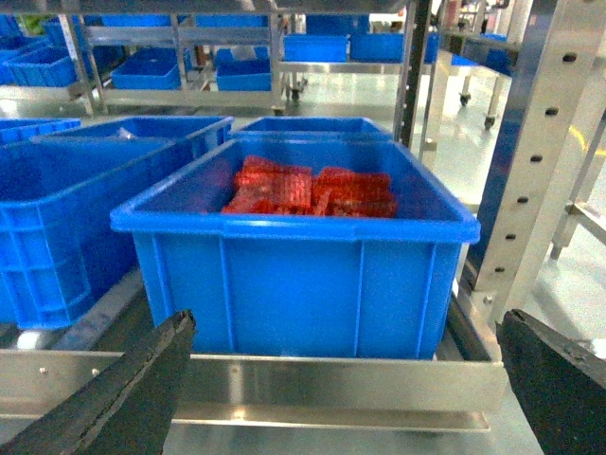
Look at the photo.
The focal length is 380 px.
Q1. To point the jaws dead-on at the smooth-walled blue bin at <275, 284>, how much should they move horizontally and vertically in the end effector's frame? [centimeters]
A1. It's 4.7 cm left and 16.0 cm down in the gripper's frame.

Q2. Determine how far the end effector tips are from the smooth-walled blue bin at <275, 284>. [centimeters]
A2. I estimate 27.9 cm.

